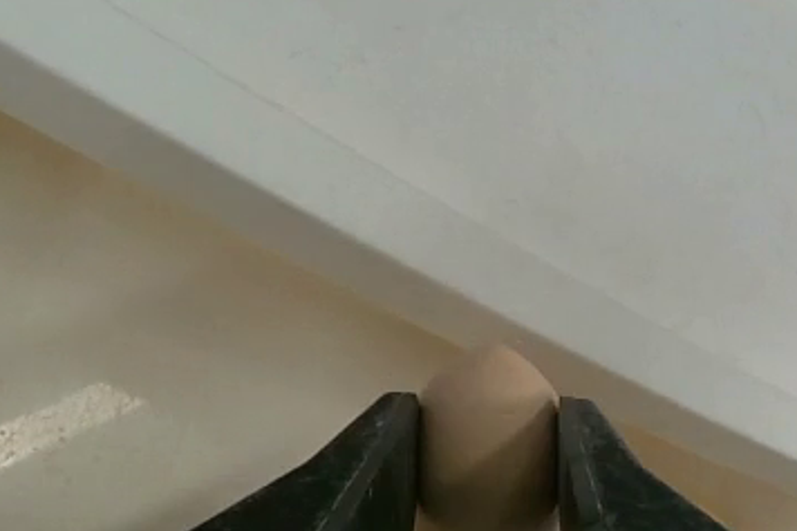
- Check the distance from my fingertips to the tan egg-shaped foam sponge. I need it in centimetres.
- 2.1 centimetres
